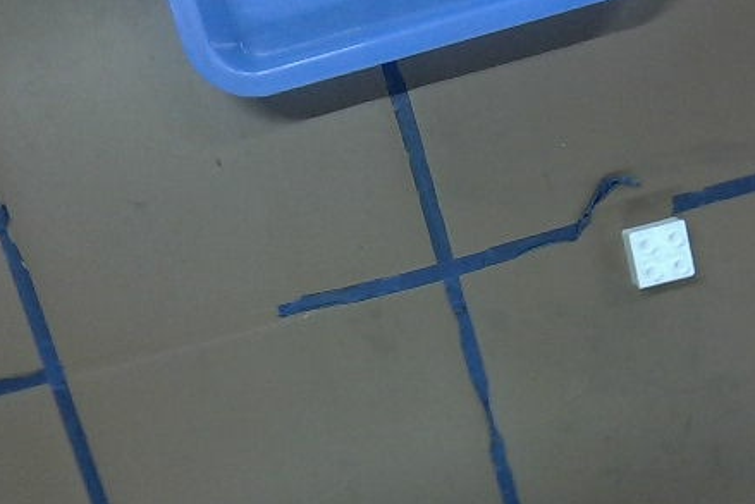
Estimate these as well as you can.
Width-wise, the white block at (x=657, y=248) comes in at 1.4 inches.
